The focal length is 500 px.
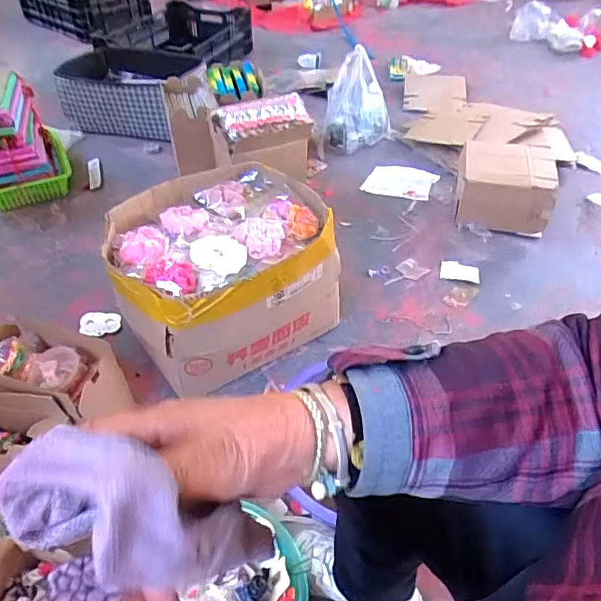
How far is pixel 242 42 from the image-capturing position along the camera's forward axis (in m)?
2.435

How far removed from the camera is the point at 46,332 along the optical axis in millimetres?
868

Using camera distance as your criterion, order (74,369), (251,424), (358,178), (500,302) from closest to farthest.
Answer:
(251,424)
(74,369)
(500,302)
(358,178)

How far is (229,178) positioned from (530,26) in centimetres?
212.2

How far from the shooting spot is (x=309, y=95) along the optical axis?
6.726ft

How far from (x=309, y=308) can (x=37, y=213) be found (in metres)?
0.947

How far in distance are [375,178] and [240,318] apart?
893 millimetres

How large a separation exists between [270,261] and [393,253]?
1.646 ft

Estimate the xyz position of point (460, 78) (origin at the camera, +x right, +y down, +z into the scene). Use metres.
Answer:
(0.711, -0.987, 2.216)

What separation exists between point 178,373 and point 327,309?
31.6cm

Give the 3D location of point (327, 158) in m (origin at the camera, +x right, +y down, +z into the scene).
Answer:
(0.090, -0.470, 1.644)

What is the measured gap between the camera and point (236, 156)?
4.382 feet

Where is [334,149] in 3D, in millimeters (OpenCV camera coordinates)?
(118, -522, 1715)

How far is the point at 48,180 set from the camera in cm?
140.7

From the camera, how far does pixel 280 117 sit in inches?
52.46

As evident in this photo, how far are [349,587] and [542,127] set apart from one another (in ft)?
5.158

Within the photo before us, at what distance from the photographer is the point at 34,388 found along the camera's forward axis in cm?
73.2

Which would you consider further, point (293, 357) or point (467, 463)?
point (293, 357)

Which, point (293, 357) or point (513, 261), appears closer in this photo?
point (293, 357)

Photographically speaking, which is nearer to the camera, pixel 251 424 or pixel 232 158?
pixel 251 424

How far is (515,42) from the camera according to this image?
238.6 centimetres

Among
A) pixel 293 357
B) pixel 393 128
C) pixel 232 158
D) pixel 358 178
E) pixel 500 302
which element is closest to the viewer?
pixel 293 357

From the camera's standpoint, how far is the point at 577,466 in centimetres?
29.9
